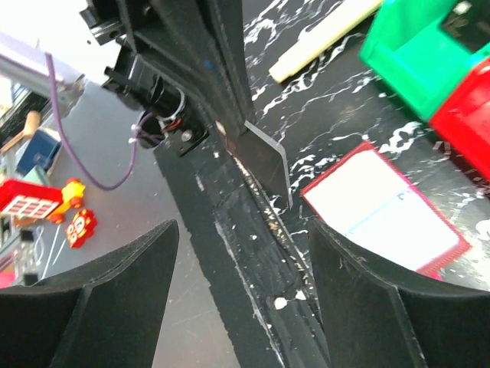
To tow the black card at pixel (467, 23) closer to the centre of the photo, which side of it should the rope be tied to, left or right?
left

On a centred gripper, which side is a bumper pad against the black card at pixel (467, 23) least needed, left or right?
left

